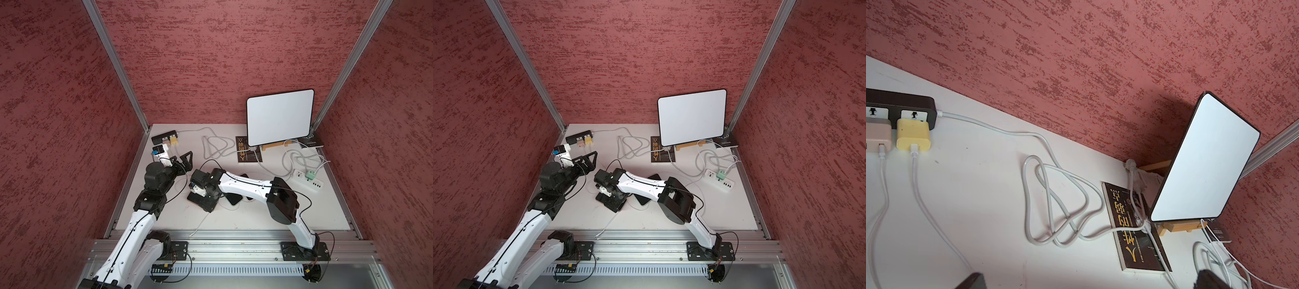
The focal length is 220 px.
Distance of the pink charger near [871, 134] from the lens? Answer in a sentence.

By my estimate, the pink charger near [871, 134] is 309 millimeters from the camera.

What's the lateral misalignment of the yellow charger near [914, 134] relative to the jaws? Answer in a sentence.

The TCP must translate sideways to align with the yellow charger near [914, 134], by 282 millimeters to the left.

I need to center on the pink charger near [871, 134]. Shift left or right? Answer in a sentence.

To reach the pink charger near [871, 134], the hand has to go left.

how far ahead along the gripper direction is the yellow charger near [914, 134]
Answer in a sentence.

Projected onto the approach axis, the distance from the fingertips to the yellow charger near [914, 134] comes to 263 millimeters.

